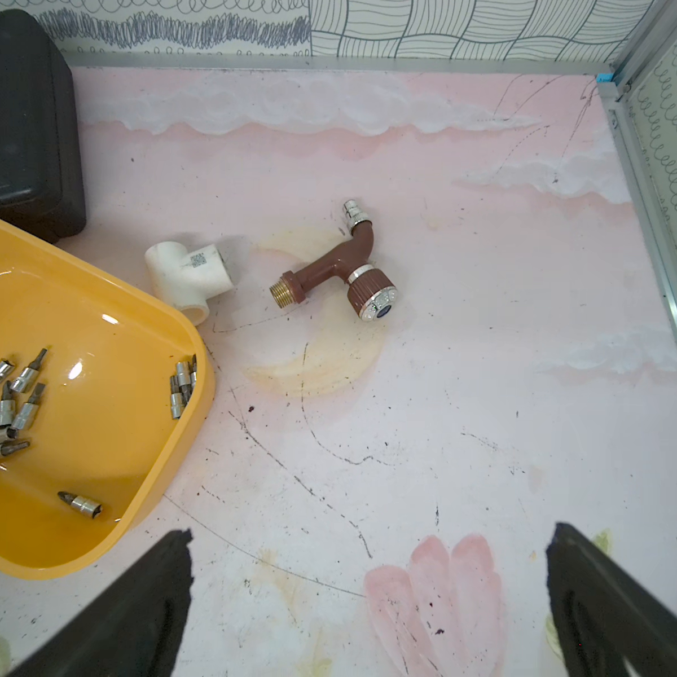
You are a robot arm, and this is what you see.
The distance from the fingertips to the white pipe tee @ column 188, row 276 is 26 cm.
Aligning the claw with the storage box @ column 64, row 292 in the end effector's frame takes 26 cm left and 3 cm down.
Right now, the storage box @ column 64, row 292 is 35 cm from the gripper tips.
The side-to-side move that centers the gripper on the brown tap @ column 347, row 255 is 2 cm left.
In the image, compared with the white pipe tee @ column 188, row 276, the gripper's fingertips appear lower.
